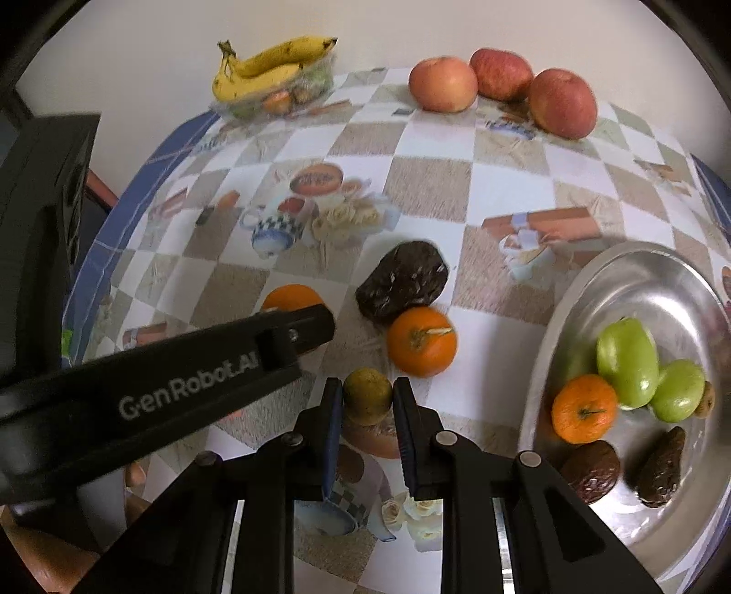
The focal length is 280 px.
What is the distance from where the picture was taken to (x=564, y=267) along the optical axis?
0.490 ft

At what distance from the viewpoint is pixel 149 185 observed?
1.220ft

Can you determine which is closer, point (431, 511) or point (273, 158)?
point (431, 511)

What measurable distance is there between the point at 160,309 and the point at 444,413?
271mm

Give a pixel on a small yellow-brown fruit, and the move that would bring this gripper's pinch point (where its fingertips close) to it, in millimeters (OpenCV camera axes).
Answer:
(368,395), offset (1, -1, -10)

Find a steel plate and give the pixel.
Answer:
(654, 283)

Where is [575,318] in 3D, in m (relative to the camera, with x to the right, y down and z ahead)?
(0.115, 0.002, 0.121)

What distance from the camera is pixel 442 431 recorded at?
0.265ft

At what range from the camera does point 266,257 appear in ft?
0.696

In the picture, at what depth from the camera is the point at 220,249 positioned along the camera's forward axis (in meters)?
0.232

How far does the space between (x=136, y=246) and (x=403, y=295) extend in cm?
38.1

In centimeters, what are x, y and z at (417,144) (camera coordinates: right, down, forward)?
(4.7, -15.1, 21.3)

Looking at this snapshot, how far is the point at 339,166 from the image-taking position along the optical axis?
0.227m

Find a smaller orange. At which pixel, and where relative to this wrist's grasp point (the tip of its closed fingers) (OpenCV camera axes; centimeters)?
(421, 341), offset (2.6, -2.4, 0.0)

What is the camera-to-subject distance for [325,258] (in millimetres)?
197

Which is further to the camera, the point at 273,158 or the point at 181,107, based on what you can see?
the point at 181,107

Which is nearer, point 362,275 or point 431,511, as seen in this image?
point 431,511

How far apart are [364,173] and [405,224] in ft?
0.220

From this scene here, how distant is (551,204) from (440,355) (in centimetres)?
14.7

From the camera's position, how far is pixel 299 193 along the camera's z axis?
22.8 centimetres

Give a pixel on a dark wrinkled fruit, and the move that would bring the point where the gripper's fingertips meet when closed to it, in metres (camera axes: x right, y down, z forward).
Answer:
[402, 283], offset (0.019, -0.053, 0.019)
